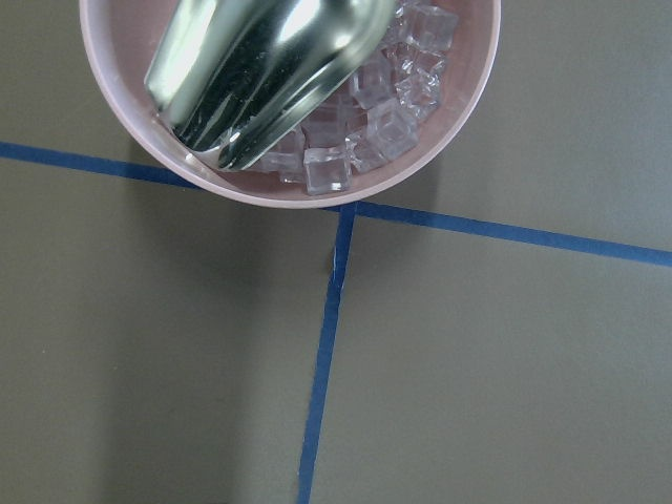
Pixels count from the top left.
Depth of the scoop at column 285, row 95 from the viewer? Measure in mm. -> Approximately 248 millimeters.
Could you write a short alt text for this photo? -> A shiny metal scoop rests in a pink bowl of clear cubes on a surface marked with blue lines.
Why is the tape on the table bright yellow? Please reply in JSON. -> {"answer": "The tape on the table isn't yellow; it is blue."}
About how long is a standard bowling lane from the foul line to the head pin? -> About 60 feet (18 metres)
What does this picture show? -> It shows a round pink container holding clear, ice-like cubes and a shiny metal scoop, set on a grayish-brown surface with blue lines.
